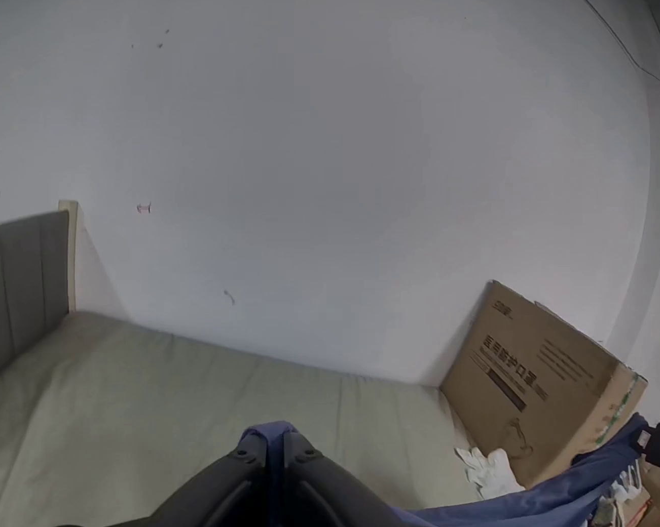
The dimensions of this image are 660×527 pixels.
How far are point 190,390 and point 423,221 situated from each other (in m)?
0.878

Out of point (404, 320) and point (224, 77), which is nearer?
point (224, 77)

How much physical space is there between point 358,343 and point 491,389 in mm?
522

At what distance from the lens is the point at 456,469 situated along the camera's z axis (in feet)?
2.106

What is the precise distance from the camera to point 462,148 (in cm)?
90.9

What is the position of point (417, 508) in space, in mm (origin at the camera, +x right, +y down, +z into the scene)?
(232, 537, 478)

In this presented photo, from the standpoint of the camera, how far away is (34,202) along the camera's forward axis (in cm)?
65.4

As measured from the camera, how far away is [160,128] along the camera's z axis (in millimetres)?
728

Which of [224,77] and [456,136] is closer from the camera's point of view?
[224,77]

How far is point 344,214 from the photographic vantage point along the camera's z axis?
89.7cm

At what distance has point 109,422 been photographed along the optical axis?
0.414 m

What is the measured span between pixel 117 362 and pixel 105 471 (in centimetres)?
36.5

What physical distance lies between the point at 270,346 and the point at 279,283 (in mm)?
233

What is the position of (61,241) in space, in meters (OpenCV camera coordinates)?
(-0.829, -0.115, 0.637)

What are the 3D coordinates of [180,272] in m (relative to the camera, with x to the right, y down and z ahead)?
(-0.477, 0.016, 0.840)

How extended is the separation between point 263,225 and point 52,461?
816mm

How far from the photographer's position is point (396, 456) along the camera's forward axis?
0.636m

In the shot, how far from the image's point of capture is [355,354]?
102.0 centimetres

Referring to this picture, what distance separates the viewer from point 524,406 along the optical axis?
2.314ft

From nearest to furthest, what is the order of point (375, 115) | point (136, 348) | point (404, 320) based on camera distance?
point (136, 348) < point (375, 115) < point (404, 320)

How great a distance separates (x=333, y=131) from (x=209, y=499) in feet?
2.974

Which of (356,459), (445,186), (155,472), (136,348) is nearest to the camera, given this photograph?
(155,472)

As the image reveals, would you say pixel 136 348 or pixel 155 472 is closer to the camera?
pixel 155 472
